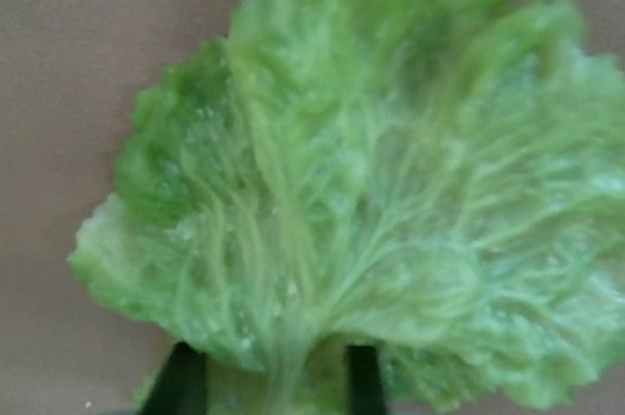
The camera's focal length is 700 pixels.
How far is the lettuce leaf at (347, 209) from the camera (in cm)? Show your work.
Actual size ~ 11.2 cm
Edge pixels: (135, 318), (622, 70)
Size in the image = sqrt((622 - 135)**2 + (318 - 70)**2) = 547 px
Depth = focal length * actual size / size in the image = 700 * 11.2 / 547 = 14.3 cm
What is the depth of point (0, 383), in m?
0.18
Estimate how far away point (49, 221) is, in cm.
16.2
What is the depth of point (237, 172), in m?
0.14
